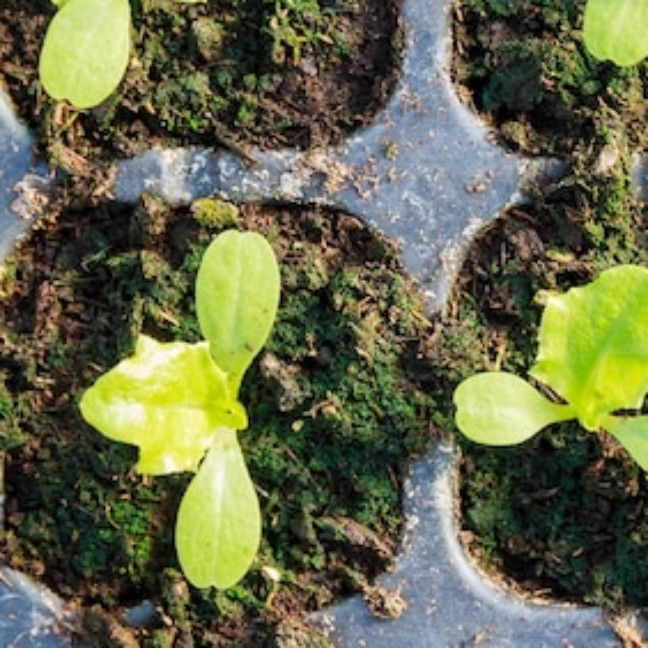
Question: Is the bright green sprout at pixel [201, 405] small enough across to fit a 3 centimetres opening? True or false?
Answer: true

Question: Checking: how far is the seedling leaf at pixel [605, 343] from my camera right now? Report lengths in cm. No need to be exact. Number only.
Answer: 22

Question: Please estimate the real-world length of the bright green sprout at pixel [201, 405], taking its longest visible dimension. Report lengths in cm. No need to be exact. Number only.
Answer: 3

